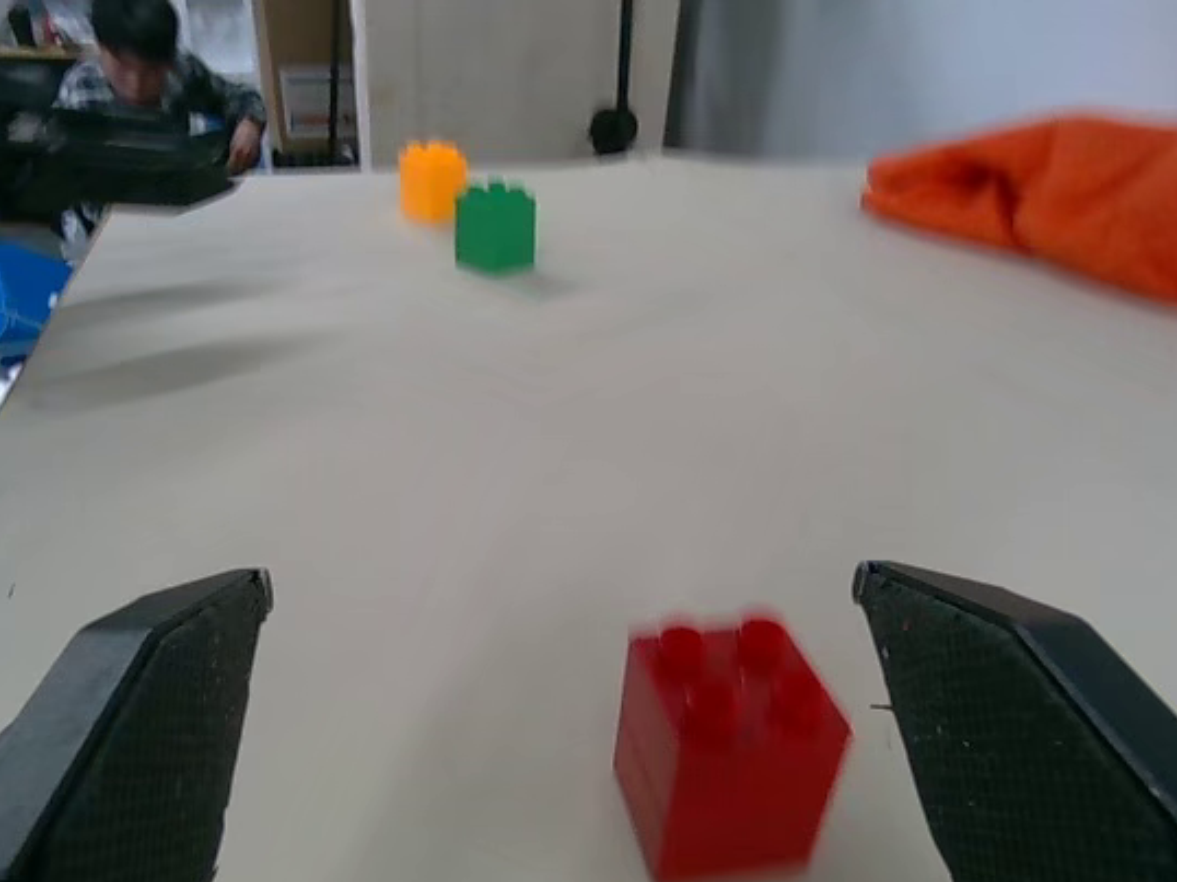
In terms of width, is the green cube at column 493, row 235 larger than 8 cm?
no

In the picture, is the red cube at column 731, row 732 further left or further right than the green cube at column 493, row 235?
right

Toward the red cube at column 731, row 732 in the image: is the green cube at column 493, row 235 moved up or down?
down

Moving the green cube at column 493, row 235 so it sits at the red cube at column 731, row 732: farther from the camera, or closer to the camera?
closer

